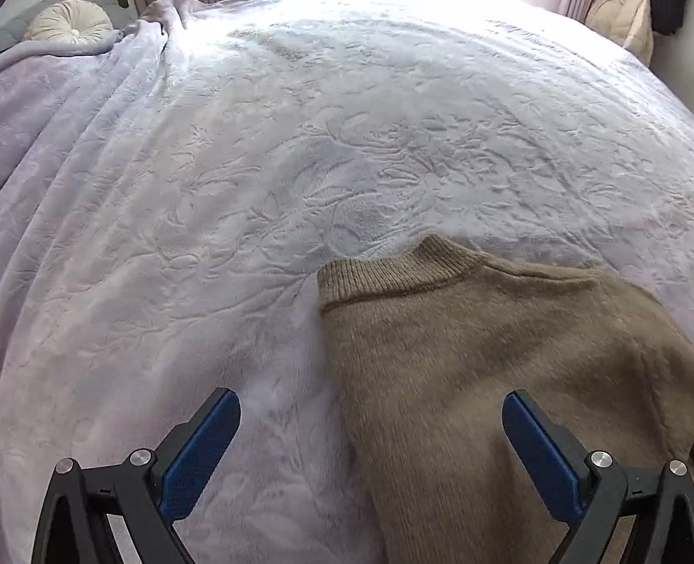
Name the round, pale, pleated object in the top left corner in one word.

Cushion

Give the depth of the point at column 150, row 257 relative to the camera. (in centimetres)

It's about 20.2 cm away.

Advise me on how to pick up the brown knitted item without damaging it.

Grip a thick fold of the fabric gently and lift slowly so the knit doesn't snag or stretch.

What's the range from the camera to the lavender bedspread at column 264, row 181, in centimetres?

I'd say 23.1 cm.

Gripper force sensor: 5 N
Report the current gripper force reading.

5 N

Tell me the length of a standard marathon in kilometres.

About 42.2 kilometres

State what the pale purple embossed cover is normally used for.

Covering a bed for warmth

